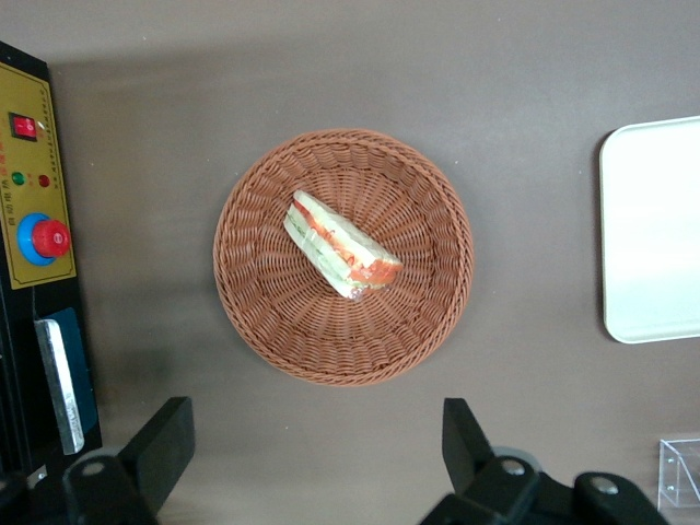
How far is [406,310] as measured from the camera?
52.6 centimetres

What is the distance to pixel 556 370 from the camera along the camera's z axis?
548 mm

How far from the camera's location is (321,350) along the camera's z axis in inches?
20.66

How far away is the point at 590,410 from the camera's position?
0.555 metres

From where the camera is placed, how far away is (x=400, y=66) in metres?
0.492

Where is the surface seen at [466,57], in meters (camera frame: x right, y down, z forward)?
(0.131, -0.244, 0.488)

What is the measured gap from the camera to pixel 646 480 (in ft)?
1.865

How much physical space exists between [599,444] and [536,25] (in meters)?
0.533

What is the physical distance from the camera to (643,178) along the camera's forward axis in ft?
1.647

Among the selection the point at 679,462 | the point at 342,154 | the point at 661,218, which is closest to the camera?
the point at 342,154

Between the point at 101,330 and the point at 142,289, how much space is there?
83mm

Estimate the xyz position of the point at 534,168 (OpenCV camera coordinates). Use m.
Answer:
(0.218, -0.119, 0.507)

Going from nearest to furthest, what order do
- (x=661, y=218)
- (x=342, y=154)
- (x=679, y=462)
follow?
(x=342, y=154), (x=661, y=218), (x=679, y=462)

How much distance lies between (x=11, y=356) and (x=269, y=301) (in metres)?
0.263

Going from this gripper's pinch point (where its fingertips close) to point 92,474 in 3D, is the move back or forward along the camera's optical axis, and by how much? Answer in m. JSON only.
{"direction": "back", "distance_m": 0.062}

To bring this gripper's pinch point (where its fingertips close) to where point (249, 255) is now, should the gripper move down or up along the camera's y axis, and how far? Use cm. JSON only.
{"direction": "up", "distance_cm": 6.8}

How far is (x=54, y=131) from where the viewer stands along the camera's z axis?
1.618 ft

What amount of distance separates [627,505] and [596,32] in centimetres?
55.0

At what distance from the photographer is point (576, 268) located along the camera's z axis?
525 mm

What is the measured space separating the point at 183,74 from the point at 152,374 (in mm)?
383

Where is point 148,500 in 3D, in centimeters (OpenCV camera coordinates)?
(-5.6, 6.3, 11.5)

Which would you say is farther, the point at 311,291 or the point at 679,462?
the point at 679,462

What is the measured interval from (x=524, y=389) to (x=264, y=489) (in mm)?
380

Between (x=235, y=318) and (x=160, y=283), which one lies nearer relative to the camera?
(x=235, y=318)

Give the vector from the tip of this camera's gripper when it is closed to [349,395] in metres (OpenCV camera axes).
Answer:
(0.008, 0.116, 0.397)

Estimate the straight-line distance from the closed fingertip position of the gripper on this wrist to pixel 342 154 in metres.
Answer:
0.362

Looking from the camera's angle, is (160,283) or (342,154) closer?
(342,154)
